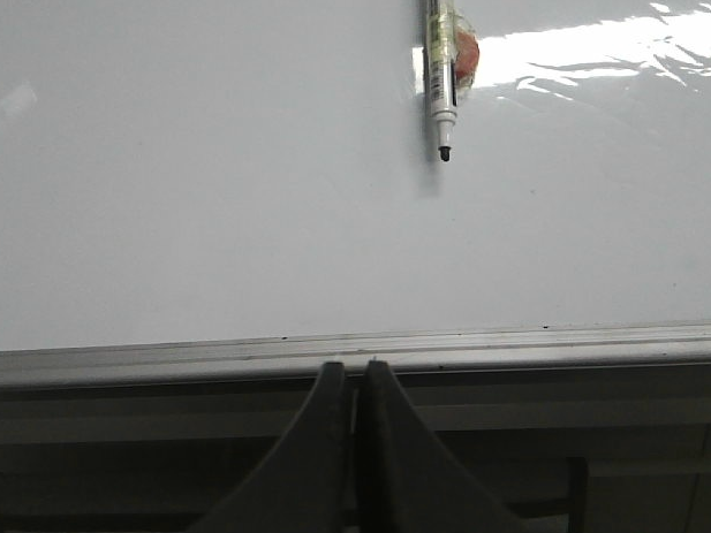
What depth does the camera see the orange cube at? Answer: I don't see any orange cube in this image.
